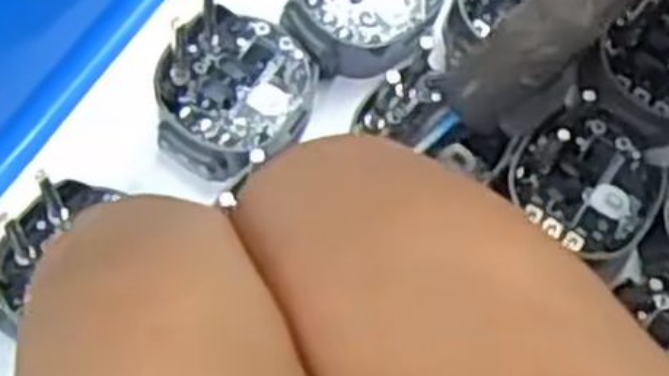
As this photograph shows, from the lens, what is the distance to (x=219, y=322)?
76 millimetres

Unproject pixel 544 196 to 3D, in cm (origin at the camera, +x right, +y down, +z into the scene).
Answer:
(3.6, 0.1, 19.1)

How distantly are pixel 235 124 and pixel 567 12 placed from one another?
0.059 m

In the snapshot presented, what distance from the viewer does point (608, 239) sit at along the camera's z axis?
7.45 inches

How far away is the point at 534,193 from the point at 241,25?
0.193 feet

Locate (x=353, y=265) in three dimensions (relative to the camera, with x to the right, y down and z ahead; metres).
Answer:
(0.001, 0.006, 0.081)

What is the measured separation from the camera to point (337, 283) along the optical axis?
8.1 centimetres

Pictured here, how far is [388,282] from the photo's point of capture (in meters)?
0.079

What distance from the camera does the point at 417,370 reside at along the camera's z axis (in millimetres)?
69

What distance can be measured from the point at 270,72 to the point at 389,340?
0.124 meters

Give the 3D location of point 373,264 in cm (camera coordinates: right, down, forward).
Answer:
(0.3, 0.6, 8.1)

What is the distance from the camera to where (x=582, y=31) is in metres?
0.168

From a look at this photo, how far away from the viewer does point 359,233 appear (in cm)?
8.3

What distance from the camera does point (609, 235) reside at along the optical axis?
0.621ft

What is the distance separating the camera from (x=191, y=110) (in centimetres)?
18.9
